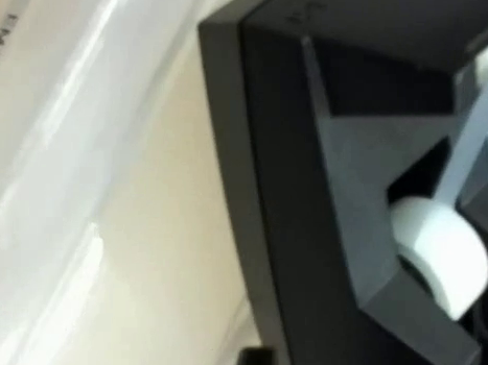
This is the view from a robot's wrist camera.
If the photo is trimmed a little at a time from the bottom, which of the white roll or the angular black plastic tape dispenser gets cut off first?

The white roll

A vertical line starts at the photo's centre and slides sideways. To reach a side edge without ever crossing the white roll, which way should it slide, left or right?

Left

